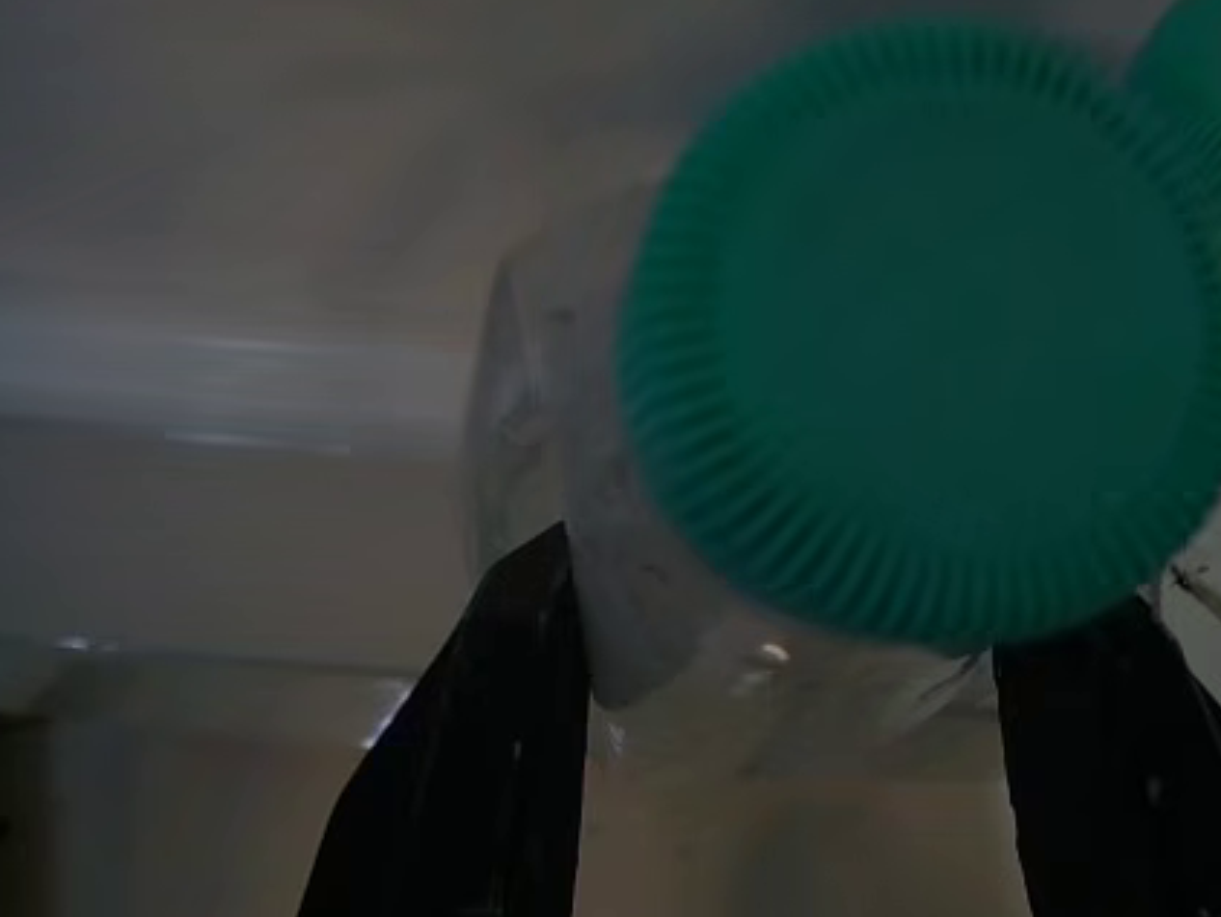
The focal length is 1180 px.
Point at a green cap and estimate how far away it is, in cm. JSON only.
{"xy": [941, 345], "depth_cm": 6.2}
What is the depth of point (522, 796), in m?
0.076
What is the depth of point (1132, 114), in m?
0.068
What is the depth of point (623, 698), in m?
0.095
